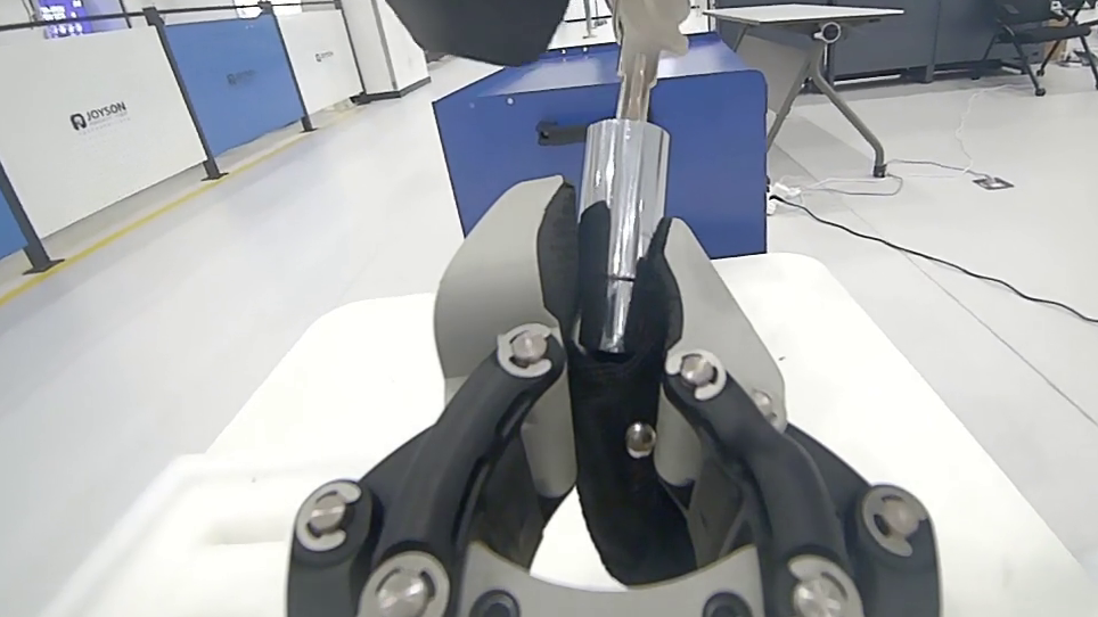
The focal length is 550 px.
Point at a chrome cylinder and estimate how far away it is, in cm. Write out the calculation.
Location: (627, 156)
Endpoints: (610, 351), (628, 118)
Size in the image = sqrt((628 - 610)^2 + (351 - 118)^2) = 234 px
Physical size ≈ 5.1 cm
Depth = focal length * physical size / size in the image = 550 * 5.1 / 234 = 12.0 cm
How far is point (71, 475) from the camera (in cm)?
126.9
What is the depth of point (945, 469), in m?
0.350
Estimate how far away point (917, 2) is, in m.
4.006
